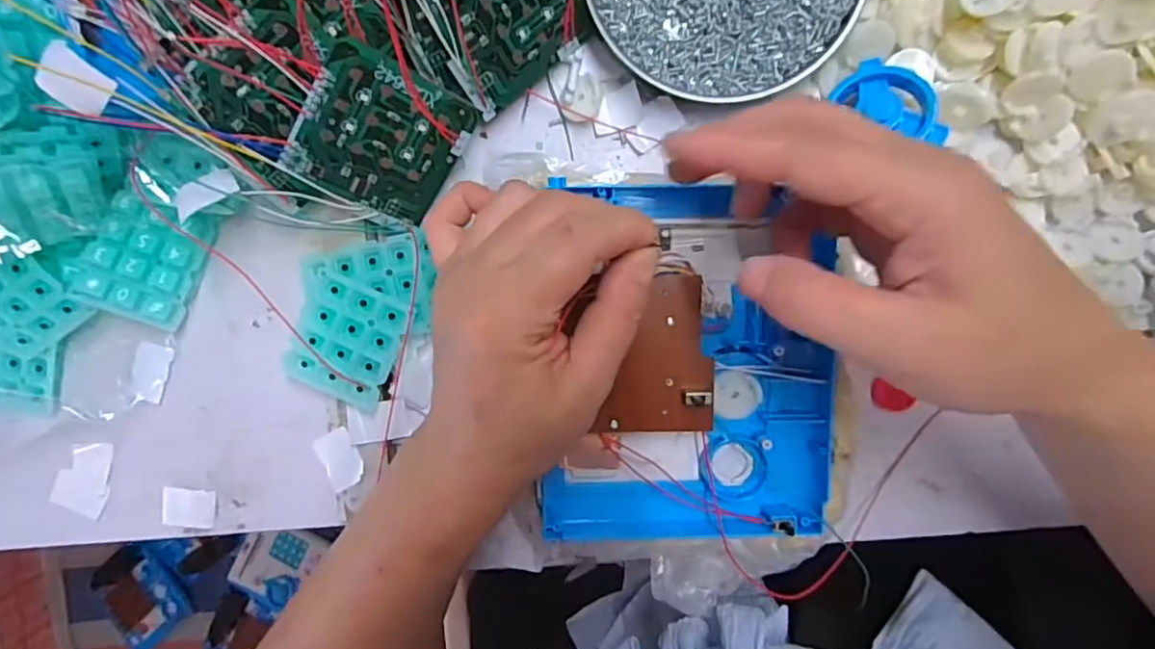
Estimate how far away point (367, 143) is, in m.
0.283
